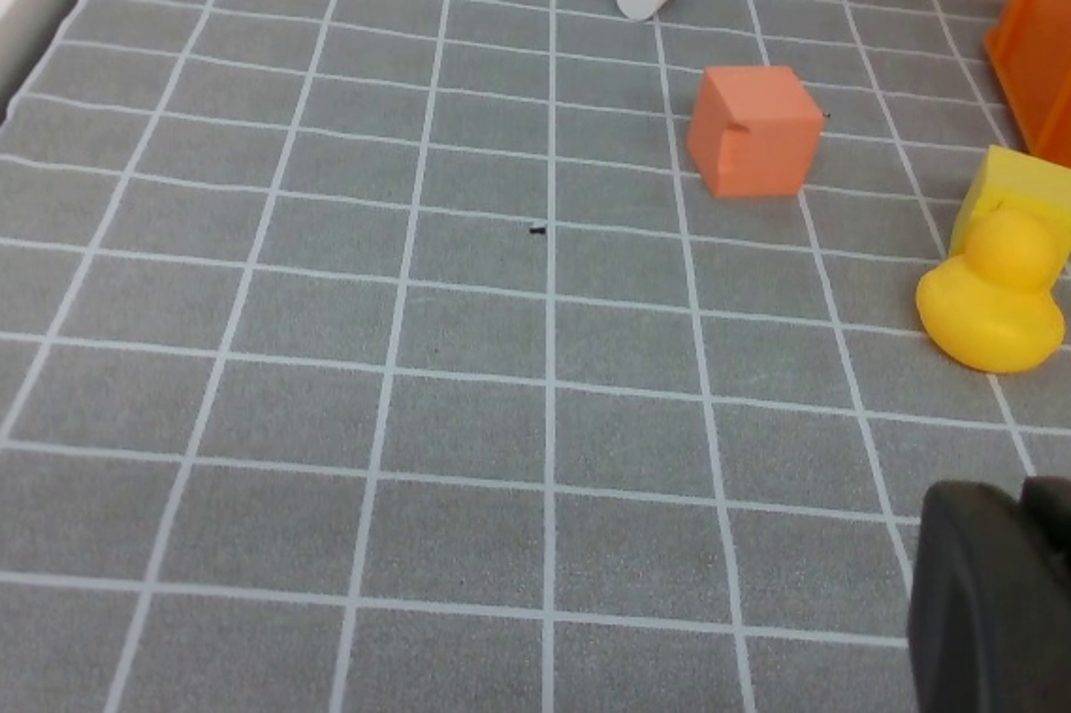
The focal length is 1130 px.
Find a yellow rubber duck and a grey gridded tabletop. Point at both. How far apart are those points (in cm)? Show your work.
Yellow rubber duck: at (996, 301), depth: about 38.0 cm
Grey gridded tabletop: at (345, 373), depth: about 35.0 cm
Offset across the image: about 21.2 cm
Depth offset = 38.0 - 35.0 = 3.0 cm
Straight-line distance = sqrt(offset across the image^2 + depth offset^2) = sqrt(21.2^2 + 3.0^2) = 21.4 cm
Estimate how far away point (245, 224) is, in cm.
39.5
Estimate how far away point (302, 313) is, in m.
0.367
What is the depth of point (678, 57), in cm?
52.2
